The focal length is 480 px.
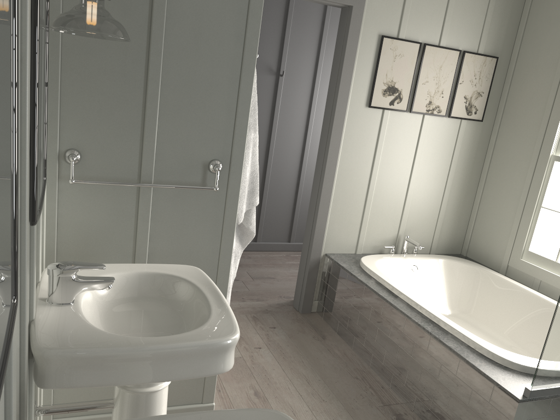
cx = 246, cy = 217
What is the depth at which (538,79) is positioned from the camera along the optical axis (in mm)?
3319

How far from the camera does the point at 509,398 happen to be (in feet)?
6.62

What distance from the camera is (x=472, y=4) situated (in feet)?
10.8

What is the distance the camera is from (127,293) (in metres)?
1.62

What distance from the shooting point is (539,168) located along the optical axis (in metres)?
3.28

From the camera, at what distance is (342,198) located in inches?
134

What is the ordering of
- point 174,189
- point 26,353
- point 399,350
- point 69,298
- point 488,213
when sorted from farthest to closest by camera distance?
point 488,213 → point 399,350 → point 174,189 → point 69,298 → point 26,353

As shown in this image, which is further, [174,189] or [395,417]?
[395,417]

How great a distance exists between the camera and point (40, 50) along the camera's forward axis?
1.11m

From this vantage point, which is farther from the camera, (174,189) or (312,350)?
(312,350)

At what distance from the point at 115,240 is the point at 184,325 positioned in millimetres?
597

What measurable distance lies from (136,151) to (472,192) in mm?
2914

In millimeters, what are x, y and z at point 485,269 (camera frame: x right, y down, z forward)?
(1729, 374, 3494)

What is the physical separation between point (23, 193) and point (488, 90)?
3513 millimetres

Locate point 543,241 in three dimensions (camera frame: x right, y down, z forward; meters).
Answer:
(2.01, 0.17, 3.27)

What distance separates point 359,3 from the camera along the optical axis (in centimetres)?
301

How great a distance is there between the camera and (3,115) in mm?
539

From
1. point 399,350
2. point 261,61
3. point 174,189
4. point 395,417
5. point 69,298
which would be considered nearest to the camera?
point 69,298

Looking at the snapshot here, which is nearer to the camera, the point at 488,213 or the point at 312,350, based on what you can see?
the point at 312,350

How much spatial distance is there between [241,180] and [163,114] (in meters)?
0.42

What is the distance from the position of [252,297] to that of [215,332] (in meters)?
2.43

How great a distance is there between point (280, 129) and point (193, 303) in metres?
3.18

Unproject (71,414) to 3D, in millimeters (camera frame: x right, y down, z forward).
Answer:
(-749, 847, 2075)
